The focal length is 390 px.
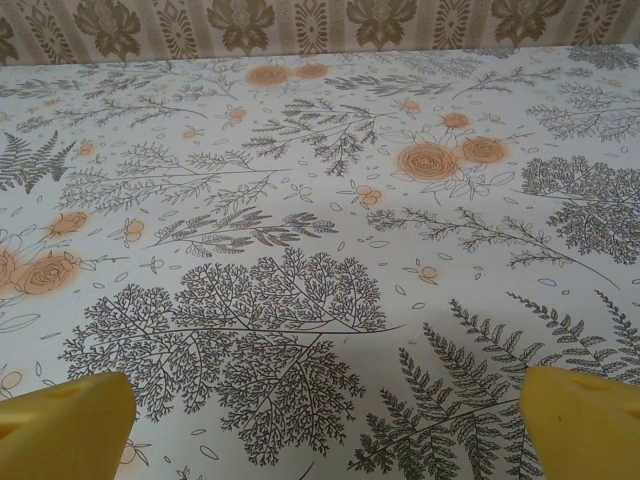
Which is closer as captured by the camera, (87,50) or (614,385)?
(614,385)

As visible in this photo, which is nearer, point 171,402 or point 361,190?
point 171,402

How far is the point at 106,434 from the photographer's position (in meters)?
0.084

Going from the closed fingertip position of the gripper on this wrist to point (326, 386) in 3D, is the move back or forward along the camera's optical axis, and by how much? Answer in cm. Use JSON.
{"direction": "forward", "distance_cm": 7.6}

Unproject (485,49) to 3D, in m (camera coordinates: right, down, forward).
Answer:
(0.156, -0.183, 0.371)

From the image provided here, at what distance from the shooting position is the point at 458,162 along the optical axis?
263 mm

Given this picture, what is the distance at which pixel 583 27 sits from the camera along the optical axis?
388mm

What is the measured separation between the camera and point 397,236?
0.731ft

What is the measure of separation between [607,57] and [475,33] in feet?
0.398

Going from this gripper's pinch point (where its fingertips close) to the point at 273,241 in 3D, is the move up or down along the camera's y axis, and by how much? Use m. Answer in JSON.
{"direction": "up", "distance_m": 0.035}

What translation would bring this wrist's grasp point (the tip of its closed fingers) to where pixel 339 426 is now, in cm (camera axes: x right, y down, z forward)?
(0.6, 4.0, 6.5)

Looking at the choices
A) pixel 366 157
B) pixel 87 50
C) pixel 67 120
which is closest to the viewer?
pixel 366 157

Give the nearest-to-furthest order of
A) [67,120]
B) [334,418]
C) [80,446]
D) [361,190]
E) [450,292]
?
[80,446] → [334,418] → [450,292] → [361,190] → [67,120]

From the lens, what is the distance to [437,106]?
0.310 m

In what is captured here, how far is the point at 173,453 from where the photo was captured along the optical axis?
0.506 ft

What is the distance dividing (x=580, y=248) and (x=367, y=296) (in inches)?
4.76

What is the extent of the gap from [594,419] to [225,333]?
6.01 inches

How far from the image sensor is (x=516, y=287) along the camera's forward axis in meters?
0.197

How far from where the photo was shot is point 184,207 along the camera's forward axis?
0.813 ft

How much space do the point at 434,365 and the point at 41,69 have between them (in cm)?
46.2

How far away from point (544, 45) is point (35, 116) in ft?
1.624

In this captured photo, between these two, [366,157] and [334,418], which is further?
[366,157]

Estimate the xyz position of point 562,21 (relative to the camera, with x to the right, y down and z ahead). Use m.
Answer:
(0.239, -0.218, 0.386)

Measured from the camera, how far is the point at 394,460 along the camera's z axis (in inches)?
5.87

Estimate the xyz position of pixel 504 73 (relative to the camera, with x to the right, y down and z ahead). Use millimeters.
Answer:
(159, -146, 339)

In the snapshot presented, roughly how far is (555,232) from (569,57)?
0.231 meters

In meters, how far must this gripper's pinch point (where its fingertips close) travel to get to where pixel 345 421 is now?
0.077
